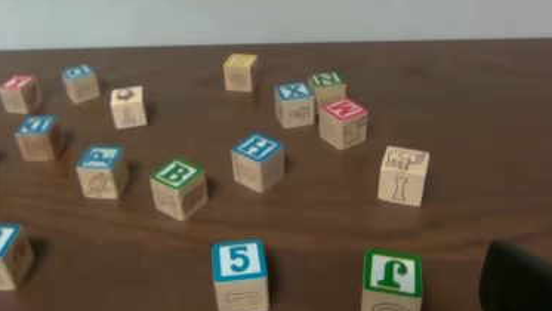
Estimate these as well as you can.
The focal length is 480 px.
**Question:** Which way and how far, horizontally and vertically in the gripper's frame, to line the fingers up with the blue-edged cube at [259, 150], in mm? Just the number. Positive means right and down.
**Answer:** [23, 105]

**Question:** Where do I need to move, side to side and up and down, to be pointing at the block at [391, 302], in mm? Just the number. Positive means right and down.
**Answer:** [86, 124]

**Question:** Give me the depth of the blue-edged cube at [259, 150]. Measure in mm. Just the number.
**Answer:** 370

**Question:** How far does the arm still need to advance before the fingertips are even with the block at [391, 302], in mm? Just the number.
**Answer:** 119

